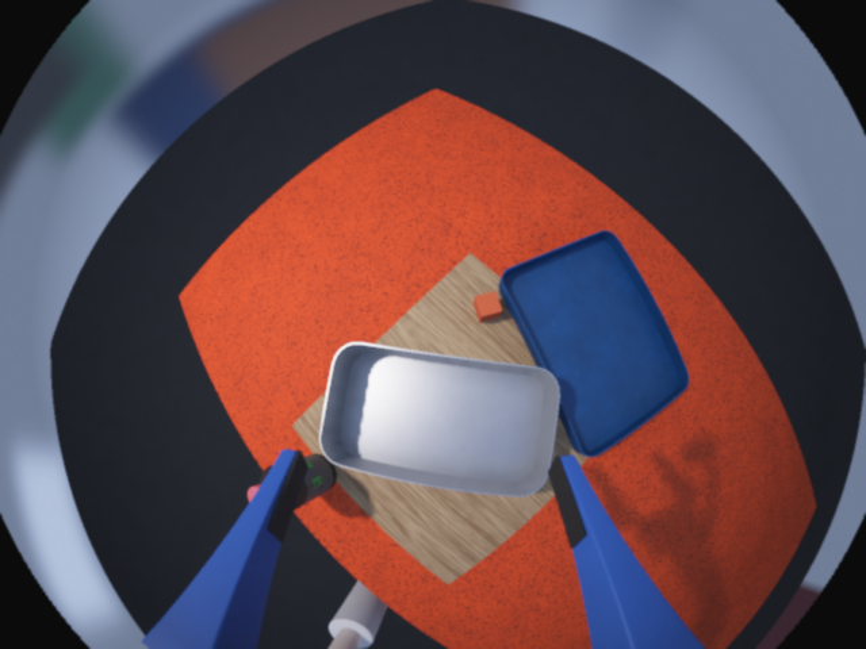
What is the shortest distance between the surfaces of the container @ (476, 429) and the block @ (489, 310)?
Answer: 7 cm
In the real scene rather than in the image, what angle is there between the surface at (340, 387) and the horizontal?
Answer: 89°
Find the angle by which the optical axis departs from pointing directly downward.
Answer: 16°
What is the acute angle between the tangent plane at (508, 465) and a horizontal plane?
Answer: 0°
